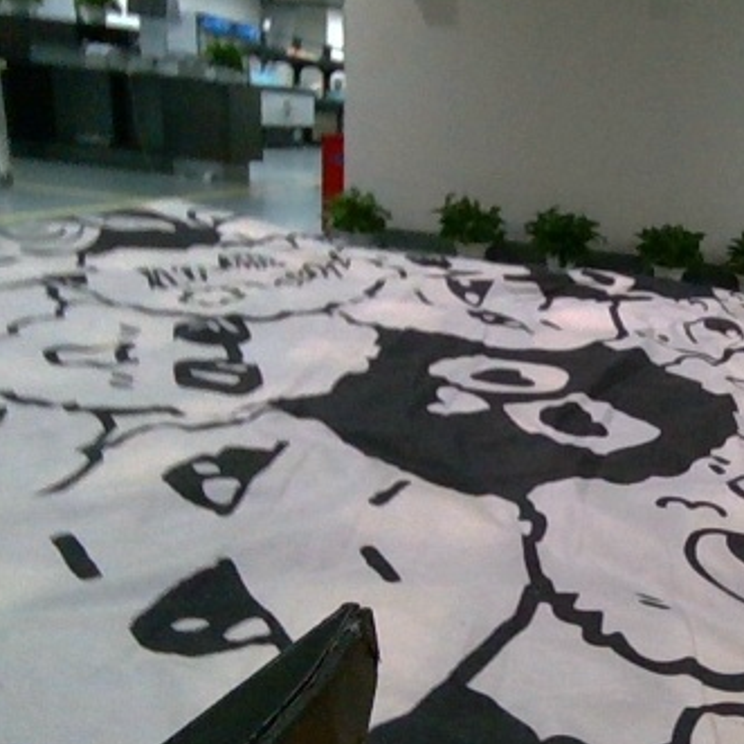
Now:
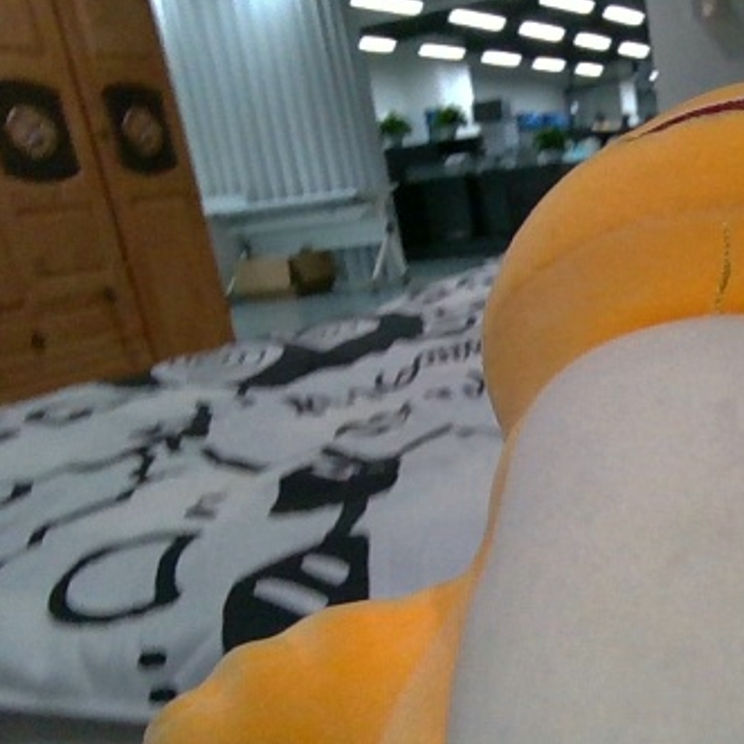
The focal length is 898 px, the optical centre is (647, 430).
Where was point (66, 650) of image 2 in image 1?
out of view
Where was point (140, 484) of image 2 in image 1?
out of view
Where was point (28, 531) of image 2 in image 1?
out of view
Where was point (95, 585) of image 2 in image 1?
out of view
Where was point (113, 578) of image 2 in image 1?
out of view
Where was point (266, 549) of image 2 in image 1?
out of view
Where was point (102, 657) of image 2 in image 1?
out of view
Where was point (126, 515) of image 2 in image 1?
out of view
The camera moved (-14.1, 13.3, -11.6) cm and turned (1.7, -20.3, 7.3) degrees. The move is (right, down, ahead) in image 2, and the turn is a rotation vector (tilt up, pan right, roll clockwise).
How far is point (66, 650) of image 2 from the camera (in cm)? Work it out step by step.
Match in image 1: out of view, so can't triangulate
Estimated depth ≈ 38.6 cm
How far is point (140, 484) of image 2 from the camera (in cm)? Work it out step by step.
Match in image 1: out of view, so can't triangulate
Estimated depth ≈ 54.4 cm
